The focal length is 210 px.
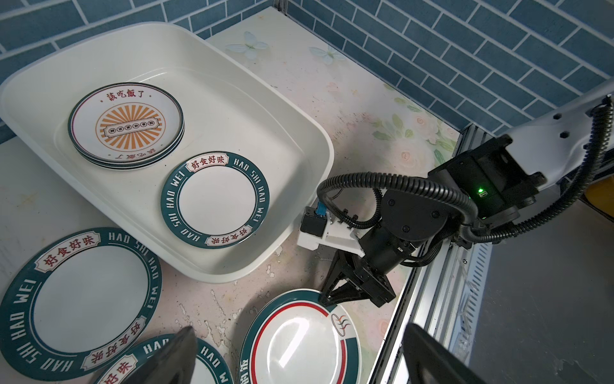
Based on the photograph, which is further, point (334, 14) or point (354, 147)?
point (334, 14)

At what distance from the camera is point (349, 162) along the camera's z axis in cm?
49.8

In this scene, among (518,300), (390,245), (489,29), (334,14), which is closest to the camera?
(390,245)

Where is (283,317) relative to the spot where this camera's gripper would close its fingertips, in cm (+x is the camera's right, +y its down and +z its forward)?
(-2.2, 10.3, 23.8)

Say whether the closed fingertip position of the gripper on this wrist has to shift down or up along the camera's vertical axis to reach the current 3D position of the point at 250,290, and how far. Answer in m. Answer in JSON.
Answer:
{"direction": "down", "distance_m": 0.072}

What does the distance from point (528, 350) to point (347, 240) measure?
443 mm

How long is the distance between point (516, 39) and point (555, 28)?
5.7 cm

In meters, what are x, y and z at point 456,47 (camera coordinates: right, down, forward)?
(0.419, -0.404, 0.572)

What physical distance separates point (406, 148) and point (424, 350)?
572 millimetres

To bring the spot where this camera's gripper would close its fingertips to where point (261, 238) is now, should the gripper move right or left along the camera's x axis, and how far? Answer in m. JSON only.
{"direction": "left", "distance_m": 0.066}

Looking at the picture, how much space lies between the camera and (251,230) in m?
0.370

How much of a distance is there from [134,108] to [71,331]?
36.0cm

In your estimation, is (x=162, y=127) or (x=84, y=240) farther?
(x=162, y=127)

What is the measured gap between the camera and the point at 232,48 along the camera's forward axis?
1.903 ft

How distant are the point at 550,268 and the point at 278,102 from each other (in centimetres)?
70.3

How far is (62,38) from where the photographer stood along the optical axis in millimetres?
372

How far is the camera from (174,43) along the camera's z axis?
0.443m

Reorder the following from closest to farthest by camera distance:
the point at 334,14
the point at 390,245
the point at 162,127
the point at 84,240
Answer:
the point at 390,245, the point at 84,240, the point at 162,127, the point at 334,14

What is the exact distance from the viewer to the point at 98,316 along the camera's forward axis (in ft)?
0.973

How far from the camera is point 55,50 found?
373 millimetres

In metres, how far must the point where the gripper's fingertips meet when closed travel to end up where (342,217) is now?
0.196

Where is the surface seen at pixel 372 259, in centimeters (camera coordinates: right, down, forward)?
(9.3, 5.8, 27.2)

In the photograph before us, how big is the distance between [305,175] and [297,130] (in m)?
0.085

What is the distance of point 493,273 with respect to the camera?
45.7 centimetres

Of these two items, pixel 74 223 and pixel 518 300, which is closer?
pixel 74 223

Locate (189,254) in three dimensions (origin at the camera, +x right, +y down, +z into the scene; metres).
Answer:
(-0.175, 0.066, 0.344)

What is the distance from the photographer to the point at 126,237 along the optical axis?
33.3 centimetres
